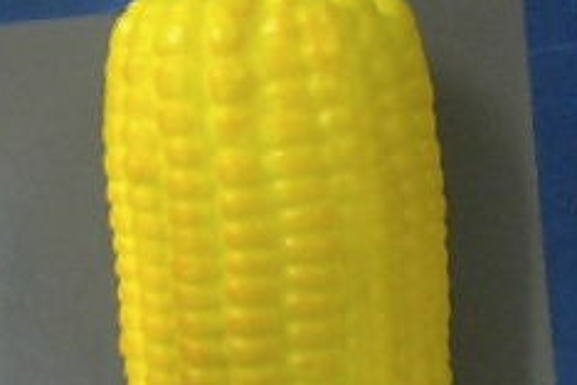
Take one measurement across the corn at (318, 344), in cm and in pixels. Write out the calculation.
Physical size ≈ 4.9 cm
Edge pixels: (125, 361), (447, 334)
Size in the image = √((447 - 125)² + (361 - 334)²) = 323 px
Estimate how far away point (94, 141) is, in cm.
20.3
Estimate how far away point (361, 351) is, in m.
0.164
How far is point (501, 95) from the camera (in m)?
0.201
